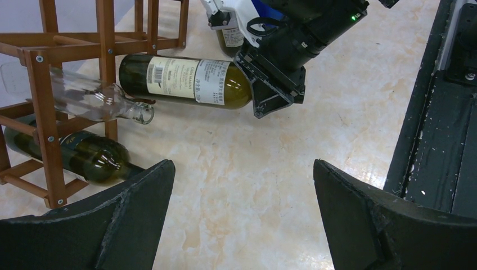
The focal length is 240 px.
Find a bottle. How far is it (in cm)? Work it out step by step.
Location: (204, 82)
Opposite edges: (182, 102), (188, 58)
Size in the image = √((188 - 182)² + (102 - 58)²) = 44 px
Real size ≈ 6.8 cm
Distance from the camera = focal length × real size / size in the image = 240 × 6.8 / 44 = 37.1 cm
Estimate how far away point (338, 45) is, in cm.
50.8
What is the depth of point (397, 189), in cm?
38.3
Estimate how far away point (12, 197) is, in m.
0.47
